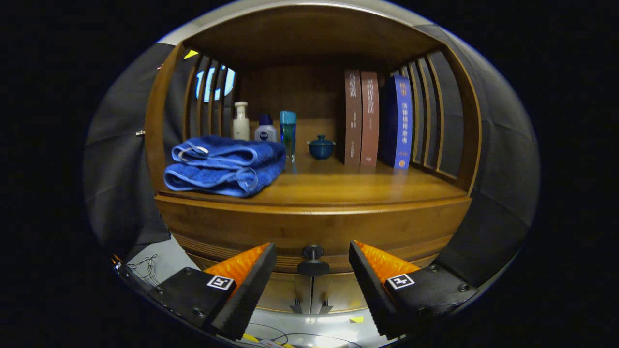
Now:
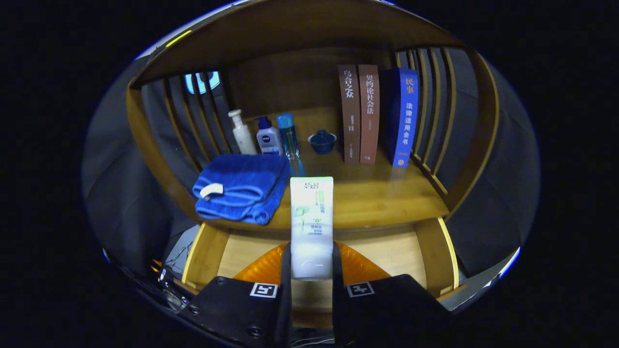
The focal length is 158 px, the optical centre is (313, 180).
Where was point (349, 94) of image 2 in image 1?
[352, 93]
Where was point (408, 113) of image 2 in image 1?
[404, 112]
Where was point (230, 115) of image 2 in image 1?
[236, 104]
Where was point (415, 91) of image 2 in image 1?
[408, 95]
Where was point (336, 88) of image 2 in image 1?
[337, 103]
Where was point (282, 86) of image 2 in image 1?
[288, 95]
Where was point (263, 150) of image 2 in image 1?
hidden
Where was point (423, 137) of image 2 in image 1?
[419, 141]
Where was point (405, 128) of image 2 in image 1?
[403, 126]
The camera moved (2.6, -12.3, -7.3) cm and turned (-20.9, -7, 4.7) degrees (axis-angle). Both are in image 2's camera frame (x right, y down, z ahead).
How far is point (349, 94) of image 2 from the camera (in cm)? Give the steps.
Same point in image 1: (352, 93)
Lens distortion: too large to triangulate
Depth ≈ 25.6 cm
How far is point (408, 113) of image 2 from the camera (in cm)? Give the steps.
Same point in image 1: (404, 112)
Lens distortion: too large to triangulate
Depth ≈ 24.4 cm
